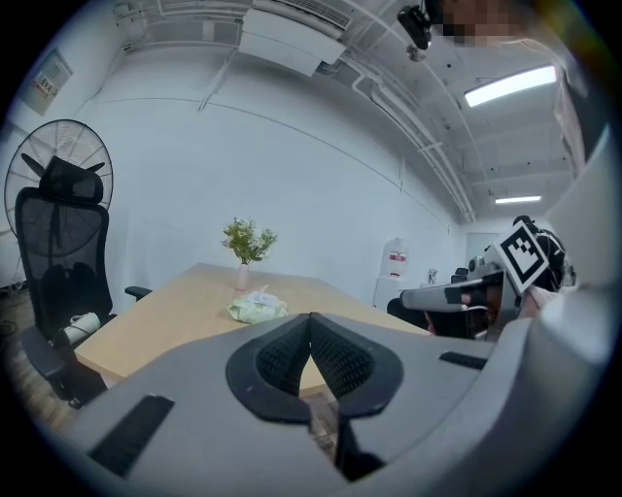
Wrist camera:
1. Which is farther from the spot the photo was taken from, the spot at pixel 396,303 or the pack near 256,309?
The spot at pixel 396,303.
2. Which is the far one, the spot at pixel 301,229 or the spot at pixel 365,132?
The spot at pixel 365,132.
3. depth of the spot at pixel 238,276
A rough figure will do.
Roughly 63 cm.
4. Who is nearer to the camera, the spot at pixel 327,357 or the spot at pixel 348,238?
The spot at pixel 327,357.
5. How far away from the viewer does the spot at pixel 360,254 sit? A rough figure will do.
Roughly 156 cm.
